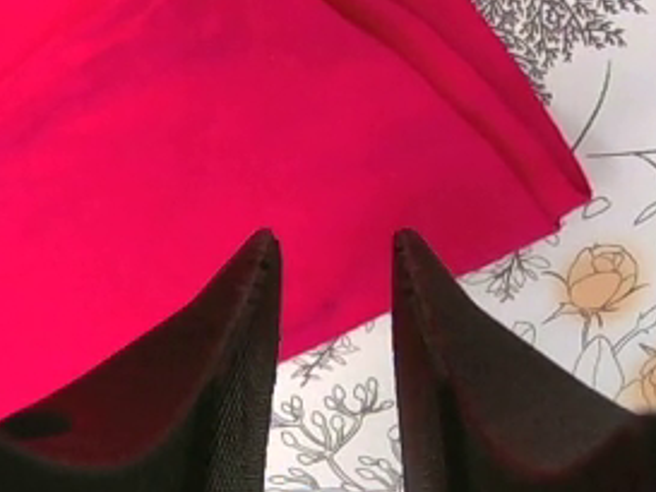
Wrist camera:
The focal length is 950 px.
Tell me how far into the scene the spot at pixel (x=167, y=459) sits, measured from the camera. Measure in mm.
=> 66
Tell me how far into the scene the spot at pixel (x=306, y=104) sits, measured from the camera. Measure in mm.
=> 206
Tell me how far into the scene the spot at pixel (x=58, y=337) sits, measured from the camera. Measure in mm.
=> 252
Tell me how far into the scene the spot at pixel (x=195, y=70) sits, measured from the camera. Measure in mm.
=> 204
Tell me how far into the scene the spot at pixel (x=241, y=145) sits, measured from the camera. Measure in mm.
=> 213
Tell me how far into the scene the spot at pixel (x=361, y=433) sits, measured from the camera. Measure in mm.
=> 261
